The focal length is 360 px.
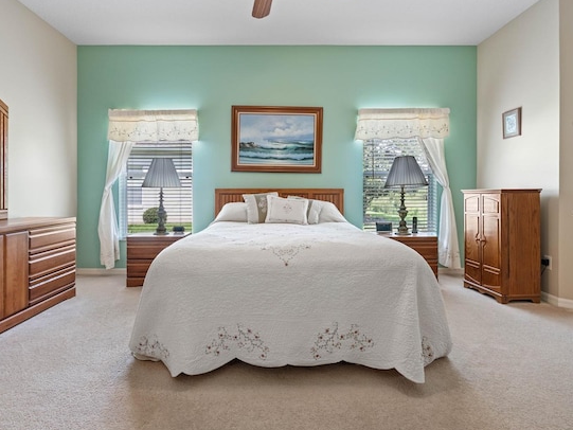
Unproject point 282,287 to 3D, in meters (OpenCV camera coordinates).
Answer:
(-0.03, 0.42, 2.09)

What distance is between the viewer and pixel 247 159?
15.4 ft

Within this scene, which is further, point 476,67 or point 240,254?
point 476,67

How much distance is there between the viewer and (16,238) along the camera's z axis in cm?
281

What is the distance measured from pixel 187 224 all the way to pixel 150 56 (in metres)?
2.21

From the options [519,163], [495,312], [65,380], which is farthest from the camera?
[519,163]

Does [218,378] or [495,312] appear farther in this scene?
[495,312]

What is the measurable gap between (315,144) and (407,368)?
3277 millimetres

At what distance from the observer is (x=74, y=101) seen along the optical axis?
455cm

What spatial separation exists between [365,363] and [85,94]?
464 cm

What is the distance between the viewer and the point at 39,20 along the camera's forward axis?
390cm

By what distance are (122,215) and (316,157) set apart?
267 centimetres

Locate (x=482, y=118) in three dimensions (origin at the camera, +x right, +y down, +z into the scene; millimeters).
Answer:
(2507, -1245, 4770)

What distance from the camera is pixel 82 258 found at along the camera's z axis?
465 centimetres

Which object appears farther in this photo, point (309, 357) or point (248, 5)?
point (248, 5)

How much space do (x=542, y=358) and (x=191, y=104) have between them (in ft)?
14.2

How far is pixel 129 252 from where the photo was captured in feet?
13.5

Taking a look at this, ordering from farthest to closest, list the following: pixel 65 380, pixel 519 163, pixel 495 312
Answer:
pixel 519 163
pixel 495 312
pixel 65 380

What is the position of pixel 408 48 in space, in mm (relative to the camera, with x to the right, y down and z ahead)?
(1571, -2161, 4764)

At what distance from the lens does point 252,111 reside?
464cm

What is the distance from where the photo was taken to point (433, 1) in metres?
3.74

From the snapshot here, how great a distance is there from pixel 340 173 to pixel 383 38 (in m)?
1.73

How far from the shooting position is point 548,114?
147 inches
